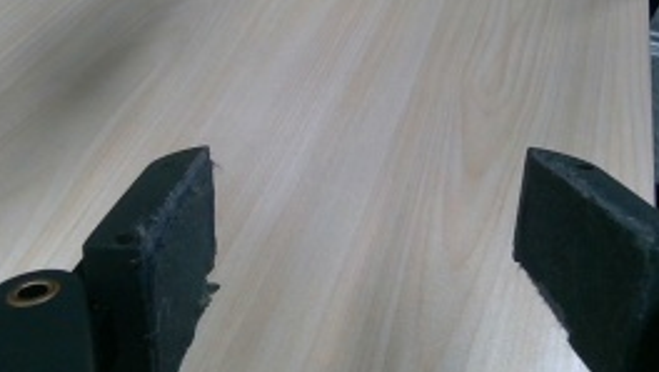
Operator: Work out how far pixel column 1, row 61 is from the camera's viewpoint.
Robot: roughly 270 millimeters
Operator: How far off is pixel column 228, row 265 from whoever took this picture?
Robot: roughly 200 millimeters
Operator: Is pixel column 288, row 58 set back farther from the camera than pixel column 263, row 178? Answer yes or no.
Robot: yes
Operator: From this vantage point, how far off is pixel column 11, row 325?
Robot: roughly 63 millimeters
